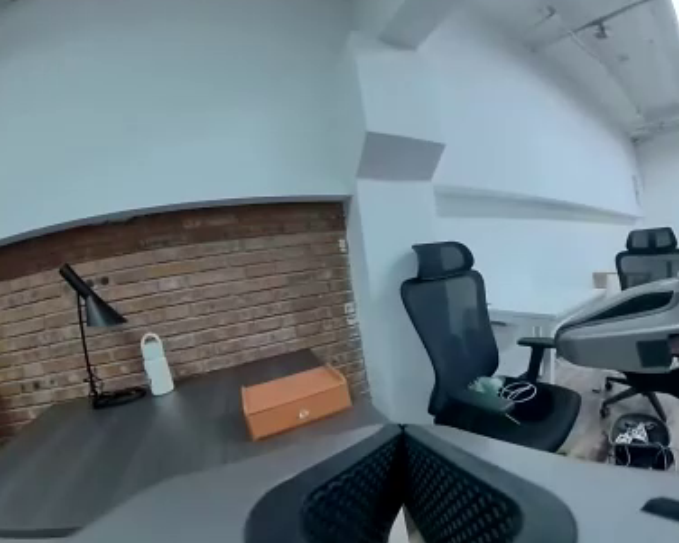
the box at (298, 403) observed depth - 61.1 centimeters
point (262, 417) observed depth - 58.7 centimeters
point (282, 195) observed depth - 117.6 centimeters
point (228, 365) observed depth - 119.3 centimeters
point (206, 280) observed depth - 119.0 centimeters
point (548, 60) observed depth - 216.7 centimeters
